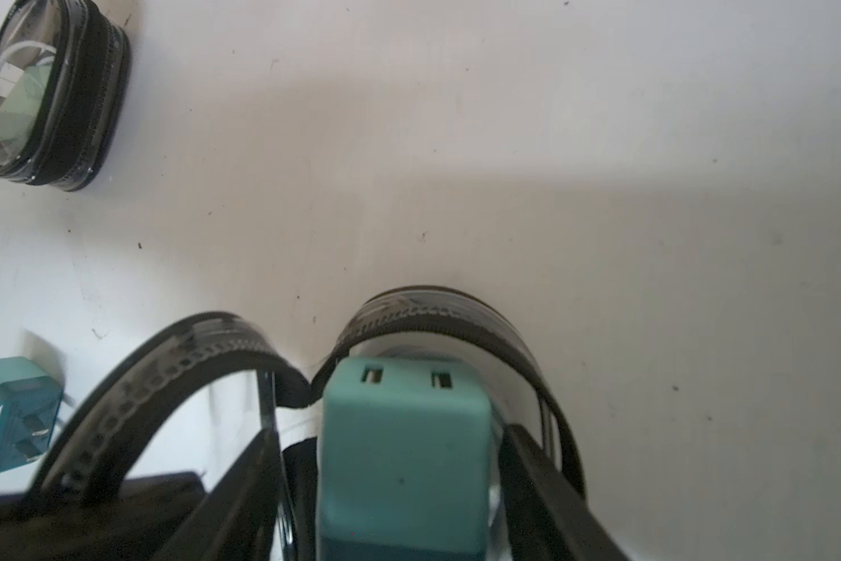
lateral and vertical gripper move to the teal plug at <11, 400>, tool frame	left: 0.188 metres, then down: 0.068 metres
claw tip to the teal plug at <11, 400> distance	0.213 metres
